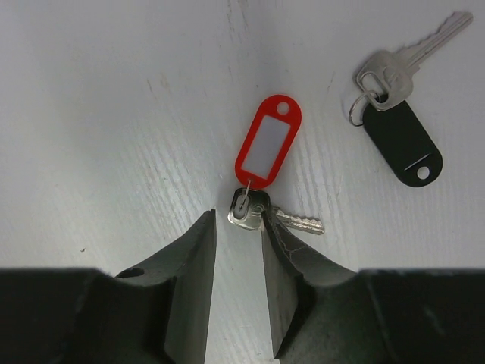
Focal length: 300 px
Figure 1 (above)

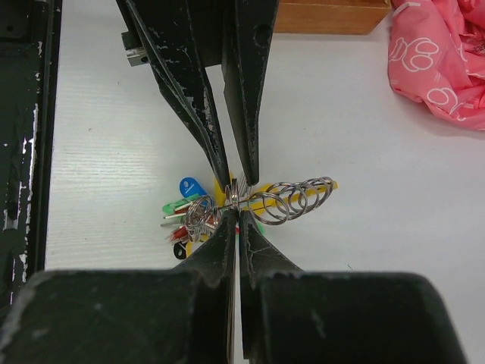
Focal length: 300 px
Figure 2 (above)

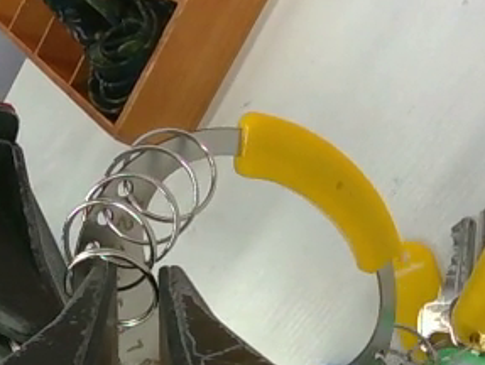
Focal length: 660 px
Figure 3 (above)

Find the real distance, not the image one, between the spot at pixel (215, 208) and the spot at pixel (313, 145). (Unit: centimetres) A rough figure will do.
22
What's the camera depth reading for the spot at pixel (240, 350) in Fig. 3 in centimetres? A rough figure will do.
10
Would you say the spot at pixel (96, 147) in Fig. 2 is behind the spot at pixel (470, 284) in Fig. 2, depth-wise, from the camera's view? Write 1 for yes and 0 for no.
0
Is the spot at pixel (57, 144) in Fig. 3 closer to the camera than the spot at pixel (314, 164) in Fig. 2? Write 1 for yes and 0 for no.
0
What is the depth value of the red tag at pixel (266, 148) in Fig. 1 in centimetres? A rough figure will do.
15
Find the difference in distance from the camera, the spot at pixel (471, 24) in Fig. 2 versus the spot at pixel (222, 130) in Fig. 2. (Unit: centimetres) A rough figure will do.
6
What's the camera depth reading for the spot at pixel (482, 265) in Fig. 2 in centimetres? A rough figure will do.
37
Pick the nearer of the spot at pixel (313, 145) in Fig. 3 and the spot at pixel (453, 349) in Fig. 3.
spot at pixel (313, 145) in Fig. 3
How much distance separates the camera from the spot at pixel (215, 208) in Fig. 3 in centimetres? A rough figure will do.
37
